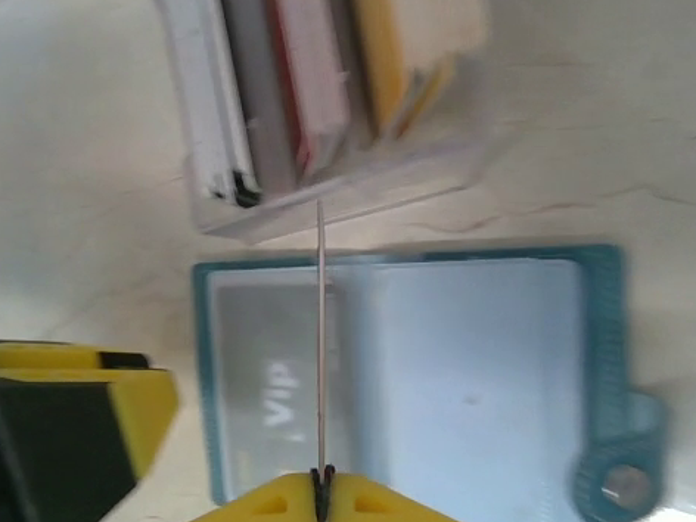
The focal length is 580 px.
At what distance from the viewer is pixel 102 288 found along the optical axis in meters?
0.274

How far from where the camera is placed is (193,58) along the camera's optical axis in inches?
6.40

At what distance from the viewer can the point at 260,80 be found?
0.537ft

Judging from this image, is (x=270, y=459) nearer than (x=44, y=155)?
Yes

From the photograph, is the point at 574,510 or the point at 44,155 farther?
the point at 44,155

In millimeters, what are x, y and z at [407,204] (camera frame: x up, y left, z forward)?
(19, -20, 196)

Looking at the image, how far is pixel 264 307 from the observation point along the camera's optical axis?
0.227 metres

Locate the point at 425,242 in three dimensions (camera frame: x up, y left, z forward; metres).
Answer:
(0.006, -0.025, 0.194)

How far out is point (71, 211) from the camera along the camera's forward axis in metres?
0.280

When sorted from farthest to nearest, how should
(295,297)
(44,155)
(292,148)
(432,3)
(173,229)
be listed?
(44,155), (173,229), (295,297), (292,148), (432,3)

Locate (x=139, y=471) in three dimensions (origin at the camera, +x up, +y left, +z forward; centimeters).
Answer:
(-6.8, 6.8, 18.1)

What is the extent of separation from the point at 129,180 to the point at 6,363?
9.6 cm

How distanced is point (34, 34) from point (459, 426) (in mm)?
272

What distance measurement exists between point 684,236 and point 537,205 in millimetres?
39

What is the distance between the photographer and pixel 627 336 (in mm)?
168

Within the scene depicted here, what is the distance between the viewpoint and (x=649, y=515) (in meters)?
0.167

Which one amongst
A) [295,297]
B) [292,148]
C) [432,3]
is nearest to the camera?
[432,3]

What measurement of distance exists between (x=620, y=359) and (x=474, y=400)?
44 mm

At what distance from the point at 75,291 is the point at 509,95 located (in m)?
0.222

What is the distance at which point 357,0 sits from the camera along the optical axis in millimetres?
140

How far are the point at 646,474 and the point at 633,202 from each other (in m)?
0.077

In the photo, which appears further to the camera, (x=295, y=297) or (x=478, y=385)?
(x=295, y=297)

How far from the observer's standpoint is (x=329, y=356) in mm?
207
